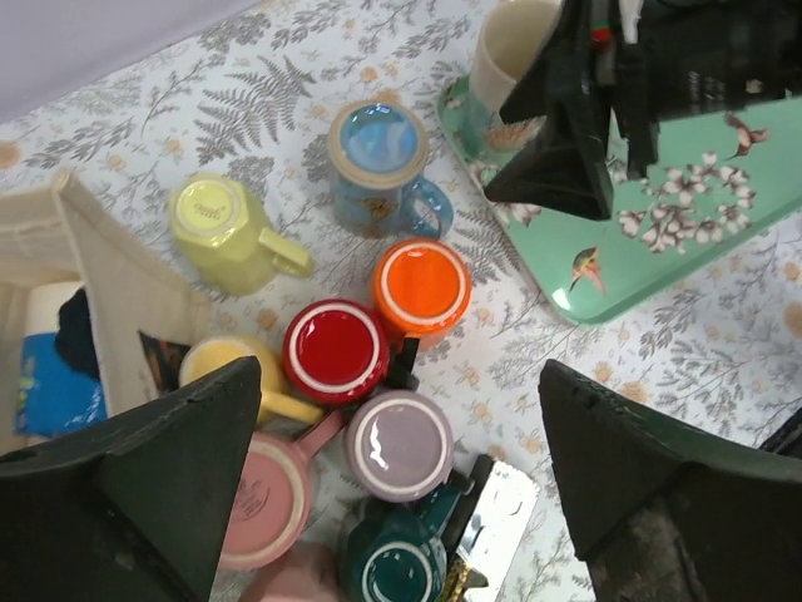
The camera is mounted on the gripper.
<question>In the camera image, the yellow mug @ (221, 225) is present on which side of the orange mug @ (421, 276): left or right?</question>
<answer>left</answer>
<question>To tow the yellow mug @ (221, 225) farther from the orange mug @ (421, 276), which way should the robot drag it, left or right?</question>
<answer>left</answer>
